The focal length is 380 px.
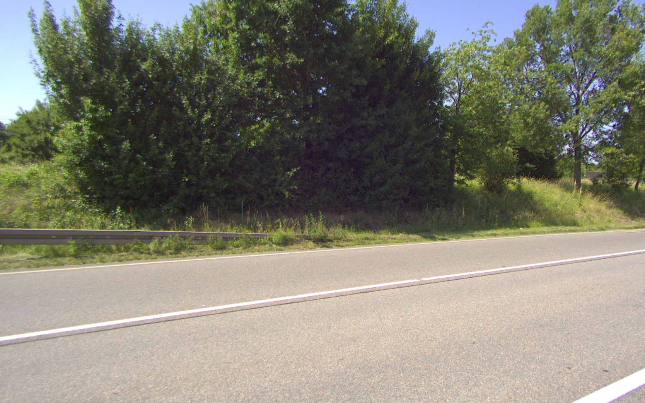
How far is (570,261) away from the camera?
862 cm

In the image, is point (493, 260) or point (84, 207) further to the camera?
point (84, 207)

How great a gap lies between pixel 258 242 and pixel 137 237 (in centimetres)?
294

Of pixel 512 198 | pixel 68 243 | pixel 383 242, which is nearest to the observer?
pixel 68 243

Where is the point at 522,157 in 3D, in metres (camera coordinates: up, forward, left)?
(4.39, 39.73, -21.08)

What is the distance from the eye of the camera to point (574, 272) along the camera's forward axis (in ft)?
24.5

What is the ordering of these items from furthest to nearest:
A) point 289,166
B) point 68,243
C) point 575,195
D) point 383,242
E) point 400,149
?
point 575,195, point 400,149, point 289,166, point 383,242, point 68,243

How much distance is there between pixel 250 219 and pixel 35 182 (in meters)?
6.72

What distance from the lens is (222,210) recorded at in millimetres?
13288

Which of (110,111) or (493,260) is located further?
(110,111)

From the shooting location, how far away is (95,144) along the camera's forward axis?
38.1ft

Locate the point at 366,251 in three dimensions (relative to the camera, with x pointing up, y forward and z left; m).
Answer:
(-1.20, 9.54, -1.09)

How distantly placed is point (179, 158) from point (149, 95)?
6.90 ft

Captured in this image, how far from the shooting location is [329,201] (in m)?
15.7

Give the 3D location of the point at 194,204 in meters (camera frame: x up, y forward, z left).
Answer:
(-0.08, 13.26, 4.42)

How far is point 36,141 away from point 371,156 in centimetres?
4071

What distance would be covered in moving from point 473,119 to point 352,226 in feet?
34.0

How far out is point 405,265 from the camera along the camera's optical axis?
25.7 feet

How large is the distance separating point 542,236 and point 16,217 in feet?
53.3

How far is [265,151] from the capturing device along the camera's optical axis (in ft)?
48.3

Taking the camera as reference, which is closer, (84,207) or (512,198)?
(84,207)

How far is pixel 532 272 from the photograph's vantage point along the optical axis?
7.22 meters

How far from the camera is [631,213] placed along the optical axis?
87.9 feet
